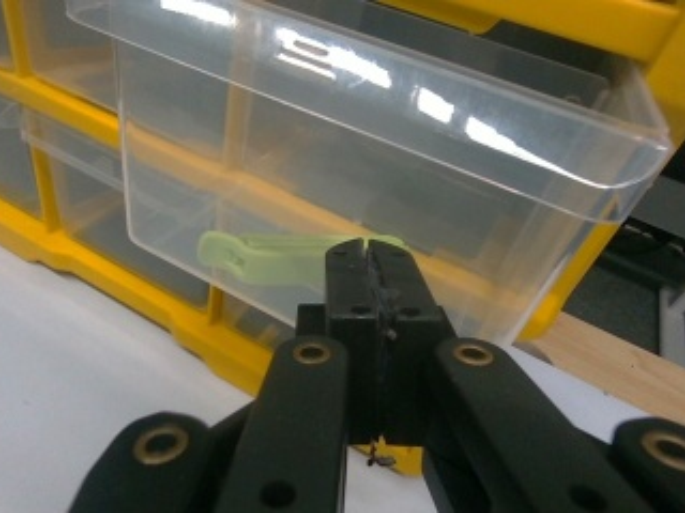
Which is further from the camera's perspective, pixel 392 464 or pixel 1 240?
pixel 1 240

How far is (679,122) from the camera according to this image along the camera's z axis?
0.117 metres

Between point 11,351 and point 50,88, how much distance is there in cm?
13.7

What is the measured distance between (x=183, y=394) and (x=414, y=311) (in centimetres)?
19.7

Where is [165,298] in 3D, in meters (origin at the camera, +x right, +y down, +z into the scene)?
(-0.100, 0.024, 0.257)

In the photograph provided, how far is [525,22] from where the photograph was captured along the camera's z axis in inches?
4.85

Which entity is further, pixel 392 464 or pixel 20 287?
pixel 20 287

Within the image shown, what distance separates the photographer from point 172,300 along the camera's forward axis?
0.257m

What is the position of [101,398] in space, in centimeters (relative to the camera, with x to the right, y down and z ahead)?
(-12.2, 7.2, 22.9)

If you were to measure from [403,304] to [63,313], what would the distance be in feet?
0.823

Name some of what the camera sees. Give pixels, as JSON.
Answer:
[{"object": "pale green clip", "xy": [283, 251]}]

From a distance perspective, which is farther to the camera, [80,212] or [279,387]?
[80,212]

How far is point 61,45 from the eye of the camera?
201 mm

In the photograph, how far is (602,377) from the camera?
35.7 cm

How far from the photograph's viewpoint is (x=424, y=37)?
14.4 cm

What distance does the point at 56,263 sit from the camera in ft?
0.894

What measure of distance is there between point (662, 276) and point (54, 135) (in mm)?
1940

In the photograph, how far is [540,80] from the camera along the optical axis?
0.458 feet
